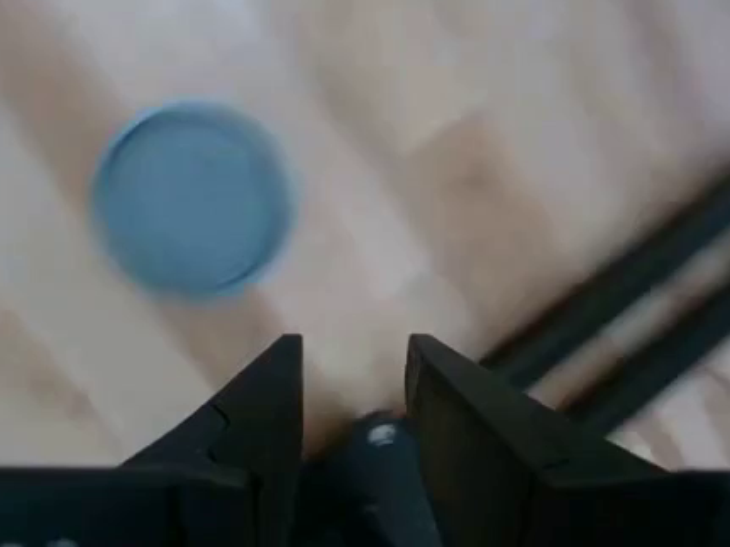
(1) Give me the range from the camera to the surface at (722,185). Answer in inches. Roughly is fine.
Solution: 12 in
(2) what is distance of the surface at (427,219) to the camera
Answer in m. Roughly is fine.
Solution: 0.26 m
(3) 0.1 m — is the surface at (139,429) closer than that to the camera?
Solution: No
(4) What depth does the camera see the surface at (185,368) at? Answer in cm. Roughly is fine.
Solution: 23 cm
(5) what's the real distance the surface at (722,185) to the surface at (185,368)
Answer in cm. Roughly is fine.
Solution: 28 cm
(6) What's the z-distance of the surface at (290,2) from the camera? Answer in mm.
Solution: 220 mm
